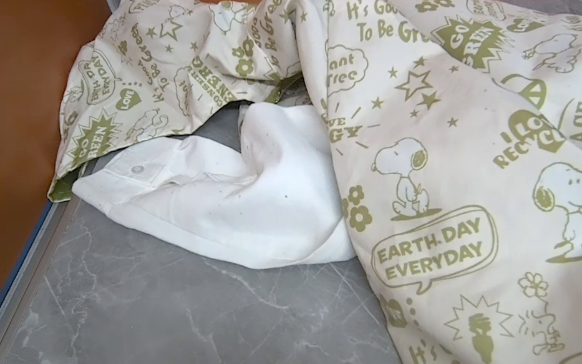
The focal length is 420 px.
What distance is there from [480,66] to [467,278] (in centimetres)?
13.7

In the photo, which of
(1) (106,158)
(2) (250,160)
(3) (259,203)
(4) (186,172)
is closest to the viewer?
(3) (259,203)

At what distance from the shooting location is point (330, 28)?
0.329 m

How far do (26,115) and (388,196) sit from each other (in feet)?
1.191

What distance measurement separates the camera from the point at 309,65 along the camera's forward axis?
33.2 centimetres

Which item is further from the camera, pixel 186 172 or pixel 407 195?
pixel 186 172

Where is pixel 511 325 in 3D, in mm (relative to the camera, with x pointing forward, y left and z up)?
(215, -117, -72)

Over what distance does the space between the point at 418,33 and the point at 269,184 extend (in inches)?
5.87

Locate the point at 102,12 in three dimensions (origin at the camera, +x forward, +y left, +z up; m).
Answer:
(0.574, 0.247, 0.204)

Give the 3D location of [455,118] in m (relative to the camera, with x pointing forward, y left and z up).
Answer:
(0.271, -0.104, 0.036)

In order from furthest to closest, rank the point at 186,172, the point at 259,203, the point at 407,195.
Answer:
1. the point at 186,172
2. the point at 259,203
3. the point at 407,195

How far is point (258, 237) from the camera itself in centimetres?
31.5

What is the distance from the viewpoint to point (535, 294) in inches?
8.69

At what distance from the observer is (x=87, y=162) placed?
1.418 feet

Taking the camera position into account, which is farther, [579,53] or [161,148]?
[161,148]

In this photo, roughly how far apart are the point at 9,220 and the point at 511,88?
0.429 meters

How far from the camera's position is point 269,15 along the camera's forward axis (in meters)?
0.357

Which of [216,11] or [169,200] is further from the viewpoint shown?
[216,11]

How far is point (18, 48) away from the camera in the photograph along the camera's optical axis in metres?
0.422

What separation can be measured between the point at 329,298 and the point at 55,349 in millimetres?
204

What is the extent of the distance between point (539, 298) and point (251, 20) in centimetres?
31.0

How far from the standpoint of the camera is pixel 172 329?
298mm

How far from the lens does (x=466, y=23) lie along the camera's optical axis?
0.319 m
